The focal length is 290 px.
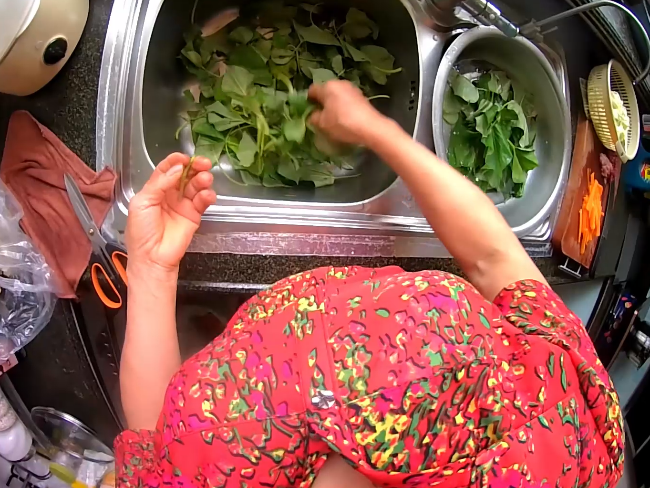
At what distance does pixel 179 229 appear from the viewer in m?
0.257

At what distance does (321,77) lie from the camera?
39.8cm

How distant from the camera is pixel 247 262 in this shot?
0.353 m

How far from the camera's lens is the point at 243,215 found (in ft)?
1.122

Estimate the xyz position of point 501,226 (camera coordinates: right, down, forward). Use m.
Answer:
(0.181, -0.017, 0.260)

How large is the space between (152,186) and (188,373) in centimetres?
16.5

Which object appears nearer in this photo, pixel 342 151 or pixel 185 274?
pixel 185 274

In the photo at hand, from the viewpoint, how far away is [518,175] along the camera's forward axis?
1.369 feet

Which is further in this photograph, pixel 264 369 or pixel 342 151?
pixel 342 151

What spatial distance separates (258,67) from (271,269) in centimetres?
31.8

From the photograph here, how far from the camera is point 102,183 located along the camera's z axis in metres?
0.268

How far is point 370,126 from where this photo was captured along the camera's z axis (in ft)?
1.001

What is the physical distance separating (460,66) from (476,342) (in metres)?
0.472

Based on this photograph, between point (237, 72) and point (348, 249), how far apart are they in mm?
322

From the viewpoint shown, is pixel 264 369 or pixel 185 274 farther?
pixel 185 274

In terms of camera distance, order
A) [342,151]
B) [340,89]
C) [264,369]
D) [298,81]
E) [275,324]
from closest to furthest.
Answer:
1. [264,369]
2. [275,324]
3. [340,89]
4. [342,151]
5. [298,81]

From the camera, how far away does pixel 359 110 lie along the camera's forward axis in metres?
0.310

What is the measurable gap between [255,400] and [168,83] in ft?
1.519

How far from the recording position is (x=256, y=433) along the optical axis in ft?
0.432

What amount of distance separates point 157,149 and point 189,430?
1.342ft

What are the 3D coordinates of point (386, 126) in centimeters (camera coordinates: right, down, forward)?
(7.2, -13.3, 31.1)

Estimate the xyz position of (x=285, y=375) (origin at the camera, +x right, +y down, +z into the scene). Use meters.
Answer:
(-0.021, 0.076, 0.157)

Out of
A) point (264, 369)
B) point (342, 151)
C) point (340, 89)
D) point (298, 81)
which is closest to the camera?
point (264, 369)
